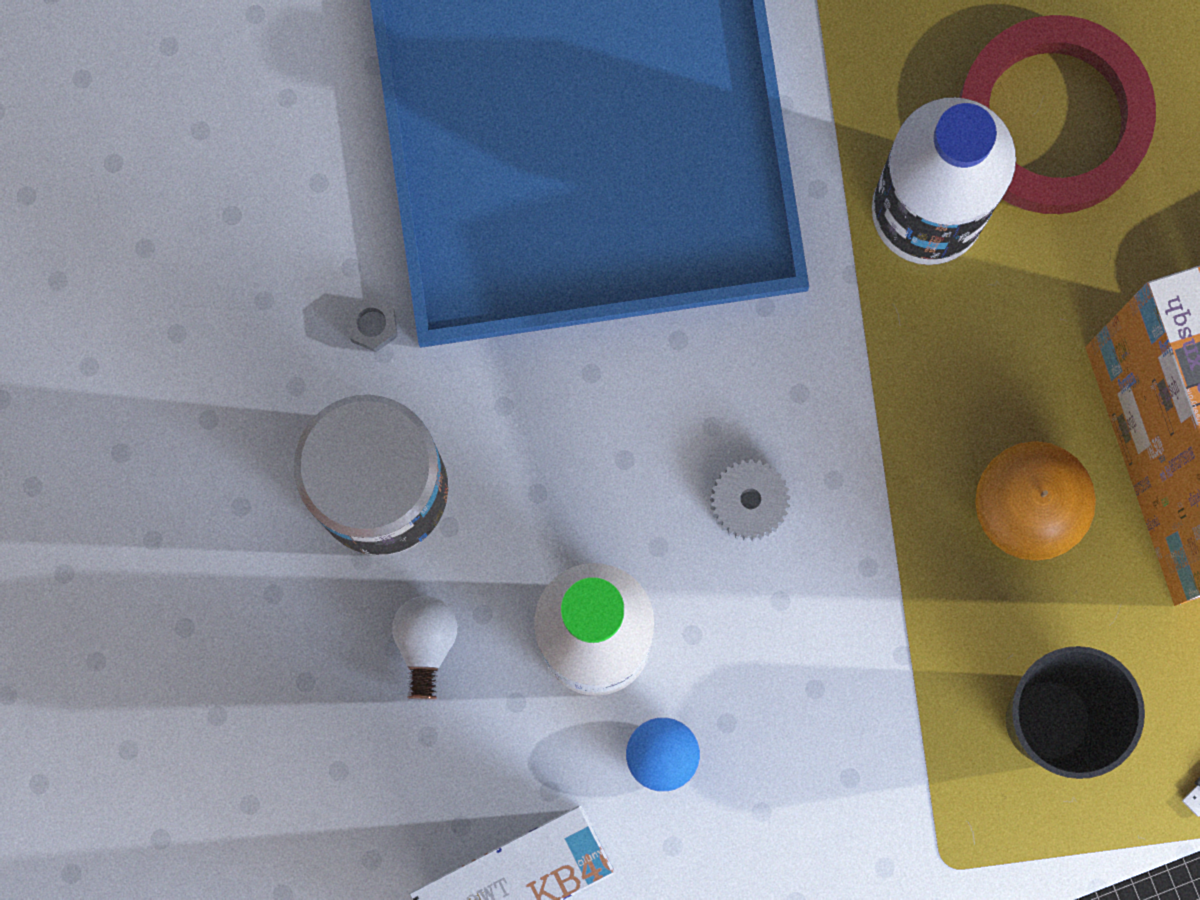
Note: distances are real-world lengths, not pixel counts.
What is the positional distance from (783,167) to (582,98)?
0.119 metres

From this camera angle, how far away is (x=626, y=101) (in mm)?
1714

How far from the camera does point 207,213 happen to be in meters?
1.711

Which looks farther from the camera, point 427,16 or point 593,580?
point 427,16

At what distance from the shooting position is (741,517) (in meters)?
1.670

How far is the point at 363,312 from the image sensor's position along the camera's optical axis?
1.696m

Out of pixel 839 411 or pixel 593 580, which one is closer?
pixel 593 580

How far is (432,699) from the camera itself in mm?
1662

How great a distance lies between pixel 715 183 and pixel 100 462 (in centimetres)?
37.2

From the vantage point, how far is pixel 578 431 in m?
1.694

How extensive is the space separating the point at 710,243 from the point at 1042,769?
339mm

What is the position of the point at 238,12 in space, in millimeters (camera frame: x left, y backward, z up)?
(202, -1725, 244)

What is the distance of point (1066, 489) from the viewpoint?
1630mm

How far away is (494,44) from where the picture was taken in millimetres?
1719

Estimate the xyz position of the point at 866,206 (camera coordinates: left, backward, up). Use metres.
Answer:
(-0.147, -1.708, 0.135)

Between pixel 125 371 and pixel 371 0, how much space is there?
0.246 metres
